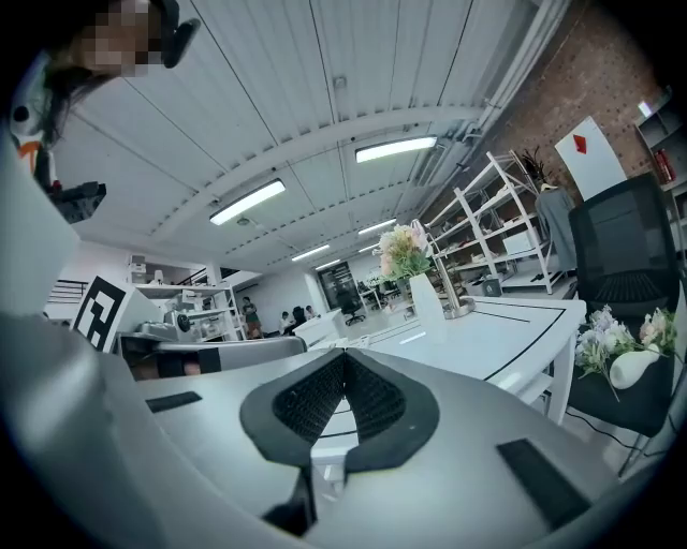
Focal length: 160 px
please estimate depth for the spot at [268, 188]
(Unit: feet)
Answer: Close to 5.7 feet.
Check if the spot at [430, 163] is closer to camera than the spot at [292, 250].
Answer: Yes
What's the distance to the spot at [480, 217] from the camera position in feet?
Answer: Its depth is about 7.4 feet.
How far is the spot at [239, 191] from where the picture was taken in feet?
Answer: About 6.5 feet from the camera.
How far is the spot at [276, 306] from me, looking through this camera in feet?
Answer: It's roughly 15.8 feet from the lens.
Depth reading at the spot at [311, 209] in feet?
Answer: Estimated at 10.8 feet.
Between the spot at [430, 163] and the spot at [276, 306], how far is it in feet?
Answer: approx 17.8 feet
